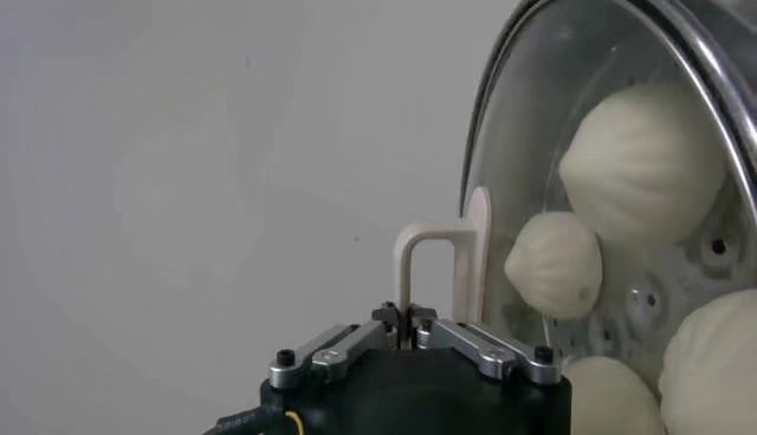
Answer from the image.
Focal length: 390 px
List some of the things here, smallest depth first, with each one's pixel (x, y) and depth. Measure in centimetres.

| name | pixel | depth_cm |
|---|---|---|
| white steamed bun | [707, 382] | 12.5 |
| white steamed bun | [645, 167] | 16.6 |
| white steamed bun | [608, 397] | 20.5 |
| white steamed bun | [554, 263] | 25.4 |

